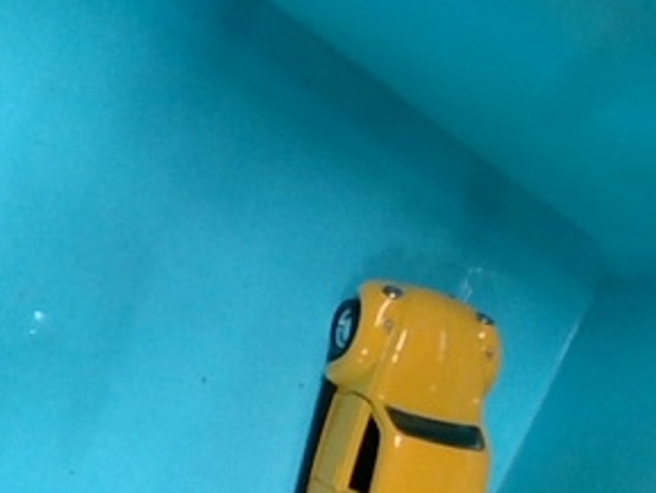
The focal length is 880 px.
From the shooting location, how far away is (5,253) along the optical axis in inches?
8.82

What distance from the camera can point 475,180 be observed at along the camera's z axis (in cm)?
27.9

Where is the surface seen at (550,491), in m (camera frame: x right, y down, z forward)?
(0.067, 0.075, 0.265)

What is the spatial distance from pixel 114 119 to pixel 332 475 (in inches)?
4.48

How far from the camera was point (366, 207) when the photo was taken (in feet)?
0.87

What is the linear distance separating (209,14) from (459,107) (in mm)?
75

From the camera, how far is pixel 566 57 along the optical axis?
0.21 m

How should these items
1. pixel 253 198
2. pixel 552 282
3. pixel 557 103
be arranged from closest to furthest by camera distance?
pixel 557 103, pixel 253 198, pixel 552 282

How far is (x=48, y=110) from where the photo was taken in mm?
229

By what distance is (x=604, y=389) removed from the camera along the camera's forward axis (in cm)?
26.9

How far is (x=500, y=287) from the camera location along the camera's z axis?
282 mm

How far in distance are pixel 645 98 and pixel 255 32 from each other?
4.17 inches

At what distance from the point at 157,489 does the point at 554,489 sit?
0.390ft

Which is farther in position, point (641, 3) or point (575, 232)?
point (575, 232)

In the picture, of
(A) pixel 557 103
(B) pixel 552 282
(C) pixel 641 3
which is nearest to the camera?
(C) pixel 641 3

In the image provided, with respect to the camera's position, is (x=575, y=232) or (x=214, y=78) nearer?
(x=214, y=78)

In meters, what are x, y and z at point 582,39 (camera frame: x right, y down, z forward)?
(0.056, -0.046, 0.202)

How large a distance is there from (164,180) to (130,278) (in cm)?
2.8

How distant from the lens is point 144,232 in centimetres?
23.9

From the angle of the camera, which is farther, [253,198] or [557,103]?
[253,198]

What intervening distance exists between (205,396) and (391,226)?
0.248 feet

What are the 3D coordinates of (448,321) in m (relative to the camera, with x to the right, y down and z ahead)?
(0.034, 0.021, 0.249)

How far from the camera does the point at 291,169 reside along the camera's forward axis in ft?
0.84
